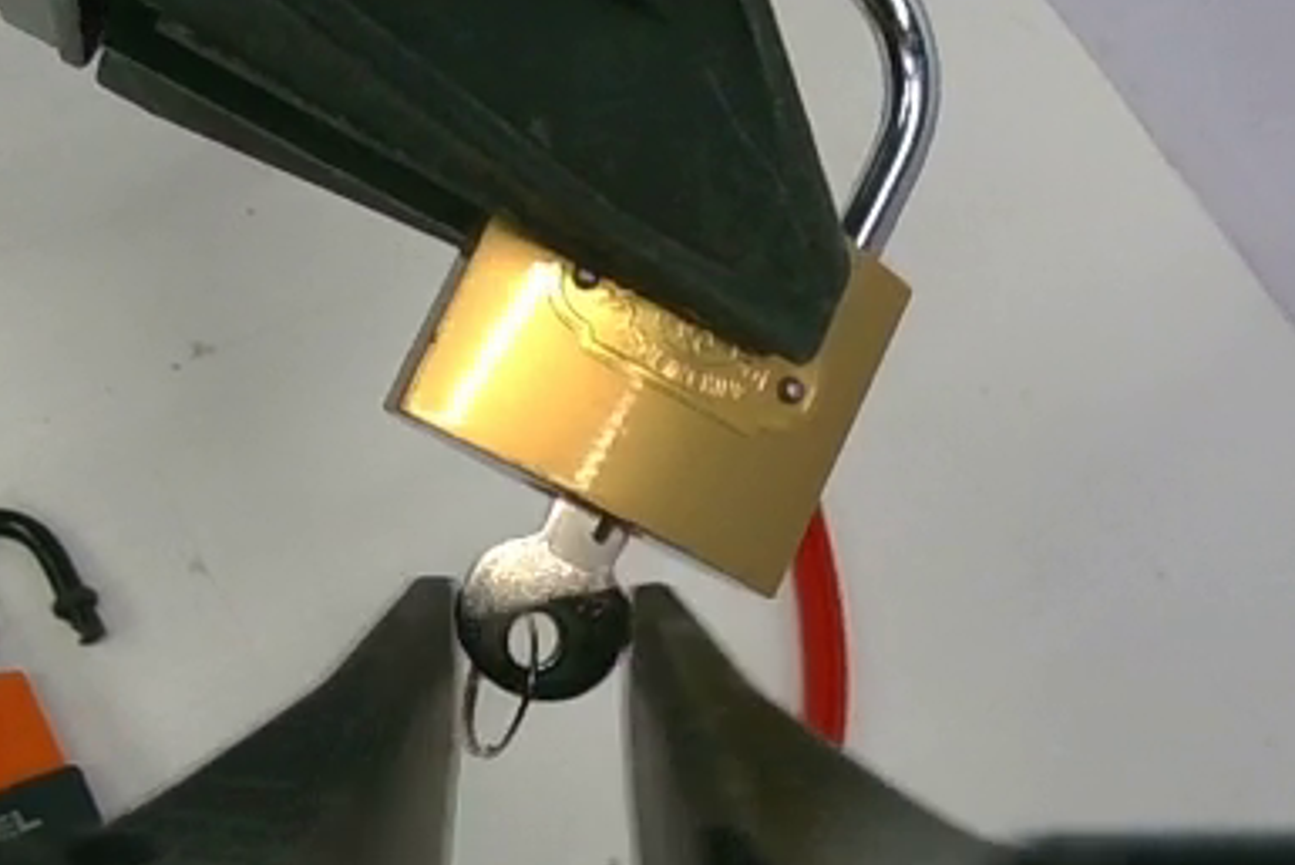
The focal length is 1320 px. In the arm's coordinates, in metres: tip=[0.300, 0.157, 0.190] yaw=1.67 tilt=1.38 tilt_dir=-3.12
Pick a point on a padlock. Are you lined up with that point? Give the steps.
Padlock: pixel (613, 402)
Where the gripper would land if lowered straight down: (540, 617)
Offset right in the picture ≈ -0.003 m
Offset up in the picture ≈ 0.013 m
Picture right, in the arm's axes = (cos(yaw), sin(yaw)) = (cos(1.67), sin(1.67)) = (-0.099, 0.995)
Picture up, in the arm's axes = (-sin(yaw), cos(yaw)) = (-0.995, -0.099)
Move = offset right × picture right + offset up × picture up = -0.003 × (-0.099, 0.995) + 0.013 × (-0.995, -0.099) = (-0.013, -0.004) m
Target = tip + move = (0.300, 0.157) + (-0.013, -0.004) = (0.287, 0.153) m
Distance to move = √((-0.013)² + (-0.004)²) = 0.014 m
Lined up (within 0.02 m)? 0.014 < 0.02, so yes
